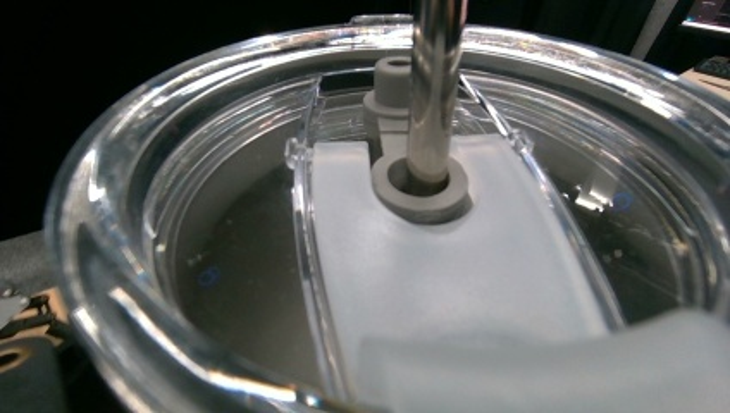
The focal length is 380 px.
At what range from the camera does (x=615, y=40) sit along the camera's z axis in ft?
5.849

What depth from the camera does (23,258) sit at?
4.157ft

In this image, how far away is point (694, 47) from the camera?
1588 millimetres

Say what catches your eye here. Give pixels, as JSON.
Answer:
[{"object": "straw", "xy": [434, 85]}, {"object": "clear lid", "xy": [388, 224]}]
